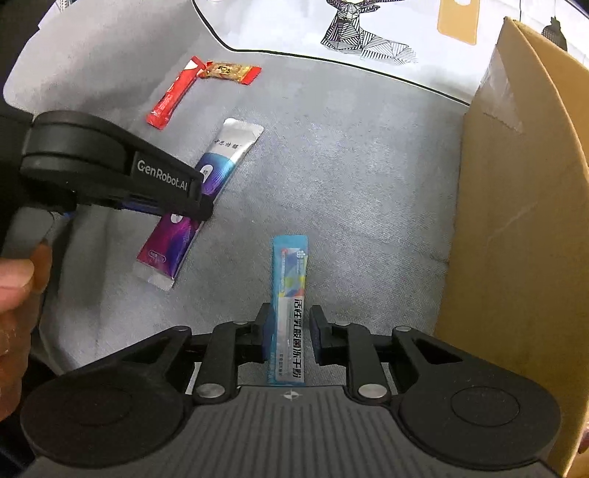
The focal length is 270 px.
the spot at column 318, row 48 vs the spot at column 430, row 344, which is further away
Answer in JSON.
Answer: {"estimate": "spot at column 318, row 48"}
How far is the spot at column 89, row 367 from me, looking through this camera, in cm? Answer in JSON.
Answer: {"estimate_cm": 5.4}
The spot at column 111, row 168 or the spot at column 305, row 12, farther from camera? Answer in JSON.
Answer: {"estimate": "spot at column 305, row 12"}
